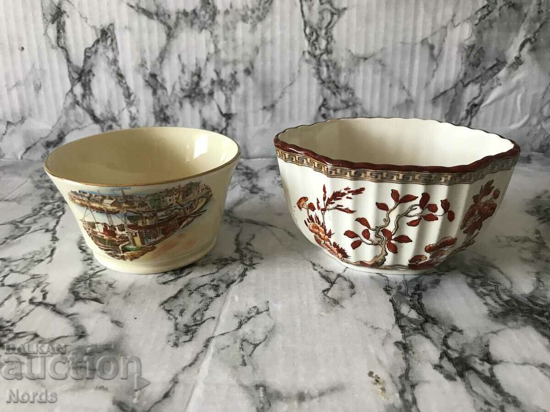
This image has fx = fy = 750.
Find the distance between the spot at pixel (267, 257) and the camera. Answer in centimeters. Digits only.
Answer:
41.1
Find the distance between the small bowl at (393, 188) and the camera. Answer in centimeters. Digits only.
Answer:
35.0
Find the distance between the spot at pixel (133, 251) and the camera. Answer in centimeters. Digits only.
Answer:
38.2
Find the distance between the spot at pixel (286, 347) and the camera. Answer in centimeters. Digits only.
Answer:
33.4
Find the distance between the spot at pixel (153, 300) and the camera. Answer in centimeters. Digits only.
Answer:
36.9
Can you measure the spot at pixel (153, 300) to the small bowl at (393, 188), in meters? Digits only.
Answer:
0.130
